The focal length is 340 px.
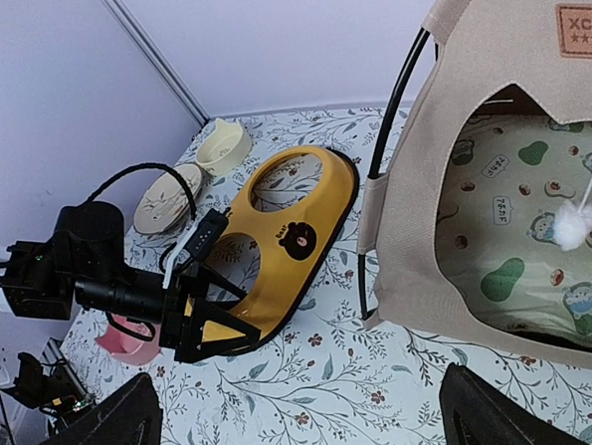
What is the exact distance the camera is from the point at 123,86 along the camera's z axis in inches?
28.98

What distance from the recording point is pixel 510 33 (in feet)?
0.47

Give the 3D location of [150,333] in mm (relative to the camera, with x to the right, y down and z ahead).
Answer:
(-225, 173, 475)

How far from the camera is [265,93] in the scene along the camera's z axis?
744 mm

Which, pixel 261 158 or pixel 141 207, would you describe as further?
pixel 141 207

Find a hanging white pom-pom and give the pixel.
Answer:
(572, 225)

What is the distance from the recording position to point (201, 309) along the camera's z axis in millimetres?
300

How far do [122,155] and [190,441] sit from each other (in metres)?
0.68

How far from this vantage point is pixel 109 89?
0.71m

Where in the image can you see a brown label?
(586, 31)

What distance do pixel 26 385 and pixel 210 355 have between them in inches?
16.23

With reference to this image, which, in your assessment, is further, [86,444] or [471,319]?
[471,319]

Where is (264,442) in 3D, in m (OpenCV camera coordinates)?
(-0.037, 0.254, 0.335)

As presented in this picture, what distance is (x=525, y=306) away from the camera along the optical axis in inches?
11.15

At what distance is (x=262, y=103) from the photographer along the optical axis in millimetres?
779

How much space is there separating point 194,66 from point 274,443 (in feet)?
2.65

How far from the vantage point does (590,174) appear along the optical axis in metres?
0.32

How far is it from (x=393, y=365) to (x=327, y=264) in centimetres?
16.4

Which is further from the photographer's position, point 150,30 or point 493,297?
point 150,30
